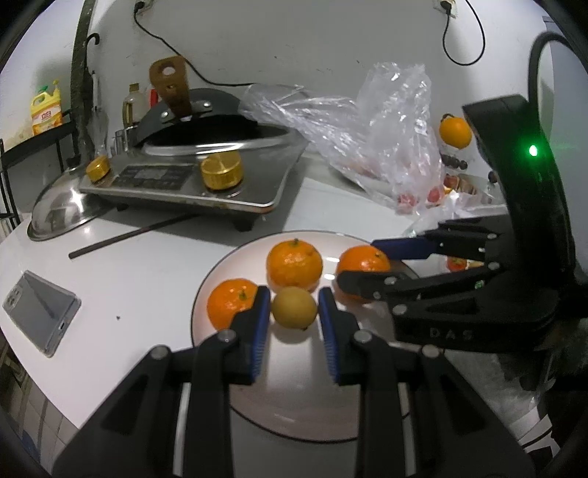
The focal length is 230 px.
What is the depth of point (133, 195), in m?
0.208
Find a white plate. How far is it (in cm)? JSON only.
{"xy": [294, 399], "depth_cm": 10.8}
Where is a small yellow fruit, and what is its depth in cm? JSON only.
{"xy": [293, 306], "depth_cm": 11.3}
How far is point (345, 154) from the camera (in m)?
0.364
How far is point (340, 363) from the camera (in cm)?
6.9
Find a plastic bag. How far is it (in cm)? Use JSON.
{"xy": [378, 138], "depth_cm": 31.2}
